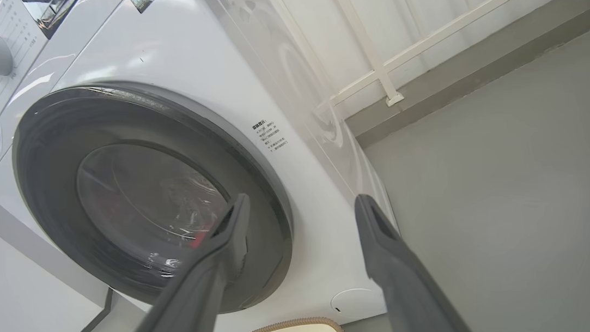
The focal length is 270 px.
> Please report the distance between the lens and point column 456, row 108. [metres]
Point column 456, row 108 is at a depth of 1.036 m.
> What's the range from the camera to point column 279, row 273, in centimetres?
Looking through the camera, point column 279, row 273 is about 44.9 cm away.
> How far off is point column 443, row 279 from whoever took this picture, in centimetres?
Point column 443, row 279 sits 56.1 cm from the camera.
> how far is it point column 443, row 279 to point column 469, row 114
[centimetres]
The distance of point column 443, row 279 from point column 469, row 114 is about 66.1 cm.
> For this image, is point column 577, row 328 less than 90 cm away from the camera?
yes
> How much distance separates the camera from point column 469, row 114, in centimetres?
Along the camera's viewing axis, point column 469, row 114 is 95.9 cm out.
